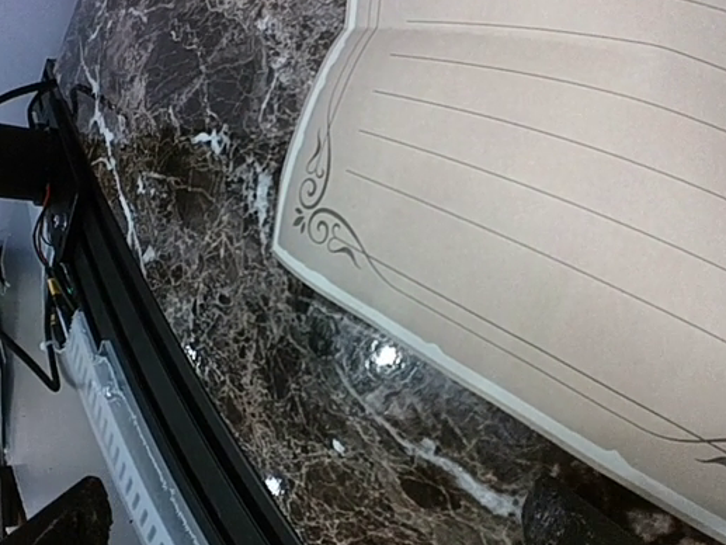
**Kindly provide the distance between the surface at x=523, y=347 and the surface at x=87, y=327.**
Roughly 281 millimeters.

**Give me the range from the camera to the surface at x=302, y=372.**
I'd estimate 153 millimeters.

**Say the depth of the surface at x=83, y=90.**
Maybe 329 millimeters.

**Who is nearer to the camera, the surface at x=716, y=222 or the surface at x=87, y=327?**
the surface at x=716, y=222

